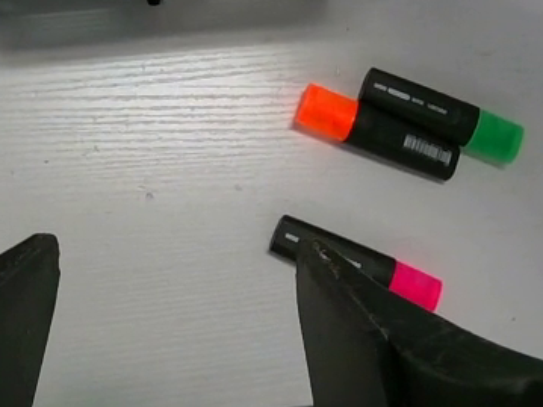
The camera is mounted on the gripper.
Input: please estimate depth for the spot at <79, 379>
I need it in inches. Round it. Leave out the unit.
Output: 13
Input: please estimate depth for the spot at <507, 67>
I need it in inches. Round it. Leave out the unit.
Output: 16
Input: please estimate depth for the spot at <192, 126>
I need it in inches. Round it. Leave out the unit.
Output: 14
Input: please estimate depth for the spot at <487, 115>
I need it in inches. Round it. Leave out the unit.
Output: 15
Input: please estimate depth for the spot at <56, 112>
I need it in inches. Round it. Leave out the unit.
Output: 13
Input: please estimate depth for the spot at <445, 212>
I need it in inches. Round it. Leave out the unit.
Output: 15
